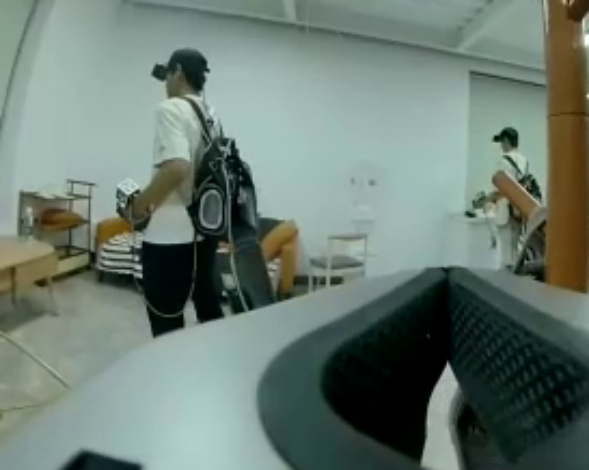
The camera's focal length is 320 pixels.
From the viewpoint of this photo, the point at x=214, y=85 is 4.702 metres away.
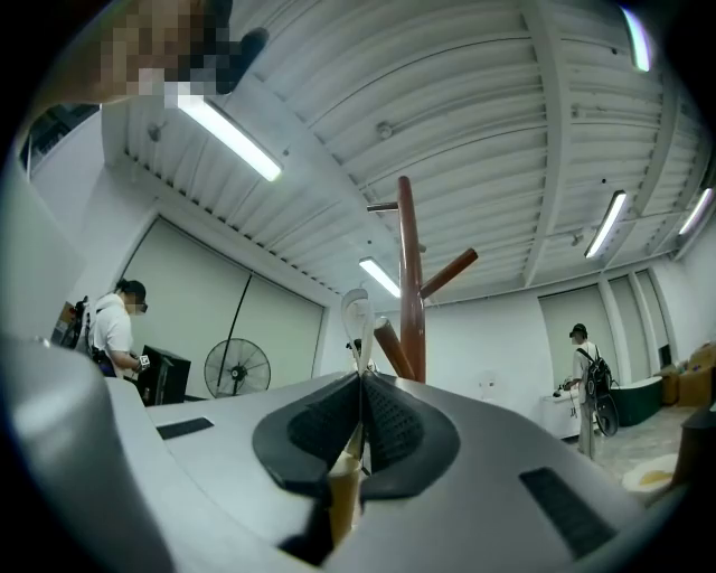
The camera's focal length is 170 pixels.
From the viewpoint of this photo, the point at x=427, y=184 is 1.965 metres away.
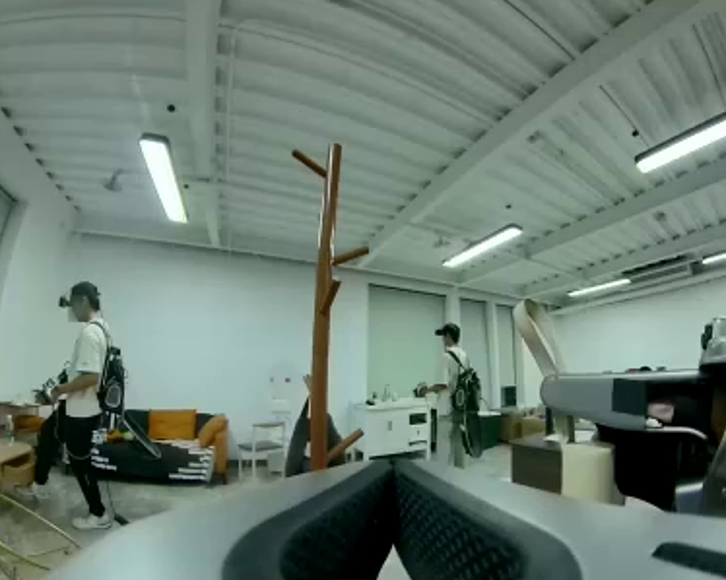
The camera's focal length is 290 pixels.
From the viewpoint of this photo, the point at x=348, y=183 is 3.790 metres away.
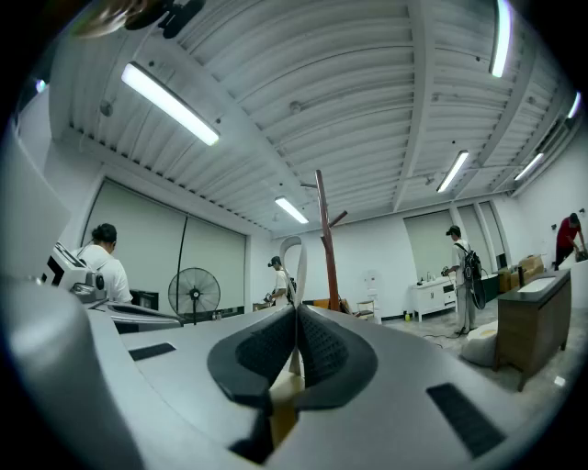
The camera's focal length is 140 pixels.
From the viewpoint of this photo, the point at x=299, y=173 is 3.019 metres away.
